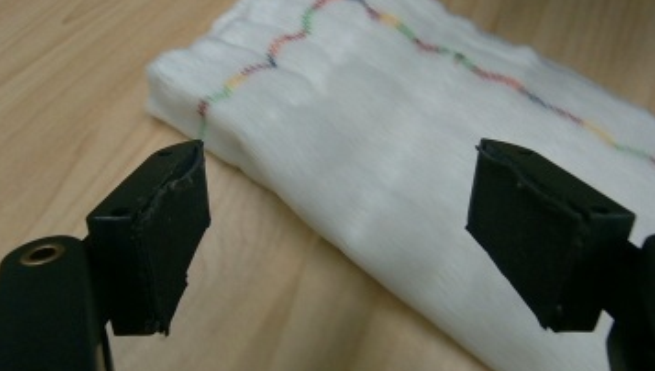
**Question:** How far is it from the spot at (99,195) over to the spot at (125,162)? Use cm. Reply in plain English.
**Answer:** Roughly 1.6 cm in a straight line.

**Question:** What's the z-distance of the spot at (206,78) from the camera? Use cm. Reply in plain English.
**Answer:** Its depth is about 15.3 cm.

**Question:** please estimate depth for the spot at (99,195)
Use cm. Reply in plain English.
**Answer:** 15.3 cm from the camera.

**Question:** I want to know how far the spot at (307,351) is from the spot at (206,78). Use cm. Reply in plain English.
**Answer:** Somewhere around 10.7 cm.

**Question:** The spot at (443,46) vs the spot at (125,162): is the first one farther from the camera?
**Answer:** yes

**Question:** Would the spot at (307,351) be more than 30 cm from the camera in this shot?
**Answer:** no

